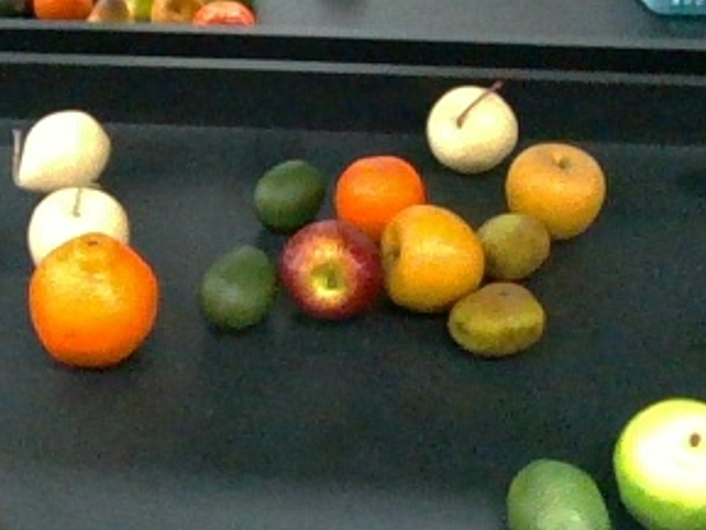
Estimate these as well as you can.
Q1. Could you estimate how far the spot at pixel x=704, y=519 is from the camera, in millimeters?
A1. 617

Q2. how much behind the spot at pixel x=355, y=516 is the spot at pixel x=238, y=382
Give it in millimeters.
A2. 97

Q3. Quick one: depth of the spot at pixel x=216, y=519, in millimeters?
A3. 623

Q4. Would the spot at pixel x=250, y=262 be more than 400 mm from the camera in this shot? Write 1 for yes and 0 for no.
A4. 1

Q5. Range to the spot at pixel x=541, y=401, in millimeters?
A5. 735

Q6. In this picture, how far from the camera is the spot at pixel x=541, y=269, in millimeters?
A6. 873

